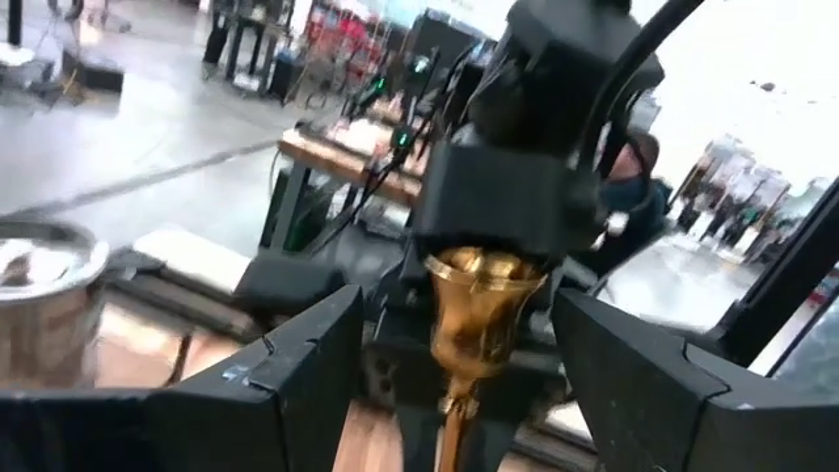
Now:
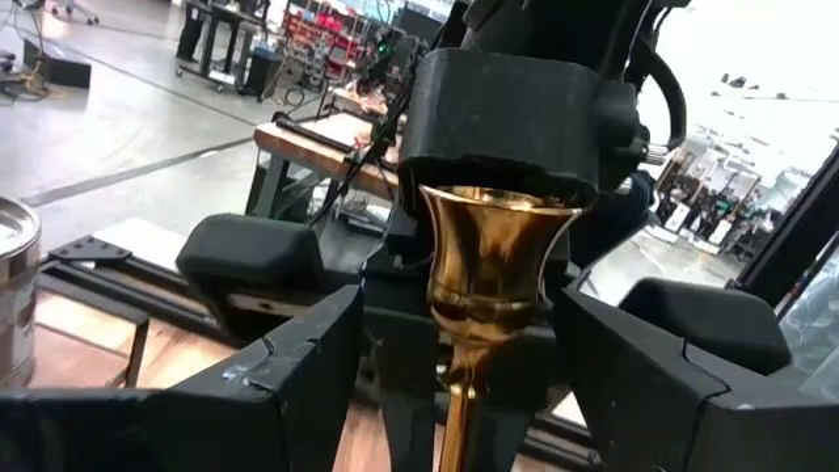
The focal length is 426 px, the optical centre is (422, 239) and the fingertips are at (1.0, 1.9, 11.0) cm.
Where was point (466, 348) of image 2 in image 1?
[460, 377]
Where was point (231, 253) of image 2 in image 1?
[274, 290]
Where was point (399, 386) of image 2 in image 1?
[411, 399]
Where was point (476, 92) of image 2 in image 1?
[471, 182]
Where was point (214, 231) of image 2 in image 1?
[262, 271]
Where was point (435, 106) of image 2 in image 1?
[440, 195]
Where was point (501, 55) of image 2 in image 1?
[490, 152]
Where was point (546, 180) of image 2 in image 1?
[523, 253]
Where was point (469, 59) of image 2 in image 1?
[467, 157]
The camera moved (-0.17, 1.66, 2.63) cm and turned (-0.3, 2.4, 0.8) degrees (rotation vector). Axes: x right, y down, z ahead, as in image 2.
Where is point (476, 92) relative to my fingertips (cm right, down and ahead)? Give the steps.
Same point in image 1: (471, 182)
Lens distortion: small
With the camera's turn undone = (471, 182) rotated by (0.3, -2.4, -0.8) degrees = (452, 179)
Shift in y = 179 - 92 = 87 px
Pixels from centre = 179 - 239 = -60 px
Depth = (focal length · move down - pixels from centre · move ahead) / shift = (426 · 1.66 - (-60) · 2.63) / 87 = (707.16 - (-157.8)) / 87 = 864.96 / 87 = 9.9 cm
Right of the camera = (x - centre x) · depth / focal length = (476 - 422) · 9.9 / 426 = 1.3 cm
Down from the camera = (y - centre y) · depth / focal length = (92 - 239) · 9.9 / 426 = -3.4 cm
From the fingertips = (right, down, depth) - fingertips = (1.3, -3.4, 9.9) - (1.0, 1.9, 11.0) = (0.3, -5.3, -1.1) cm
Between the fingers? no
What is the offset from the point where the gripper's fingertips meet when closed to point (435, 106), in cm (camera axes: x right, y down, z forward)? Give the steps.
Same point in image 1: (440, 195)
Lens distortion: small
With the camera's turn undone = (440, 195) rotated by (0.3, -2.4, -0.8) degrees = (422, 193)
Shift in y = 193 - 106 = 87 px
Pixels from centre = 193 - 239 = -46 px
Depth = (focal length · move down - pixels from centre · move ahead) / shift = (426 · 1.66 - (-46) · 2.63) / 87 = (707.16 - (-120.98)) / 87 = 828.14 / 87 = 9.5 cm
Right of the camera = (x - centre x) · depth / focal length = (435 - 422) · 9.5 / 426 = 0.3 cm
Down from the camera = (y - centre y) · depth / focal length = (106 - 239) · 9.5 / 426 = -3.0 cm
From the fingertips = (right, down, depth) - fingertips = (0.3, -3.0, 9.5) - (1.0, 1.9, 11.0) = (-0.7, -4.9, -1.5) cm
Between the fingers? no
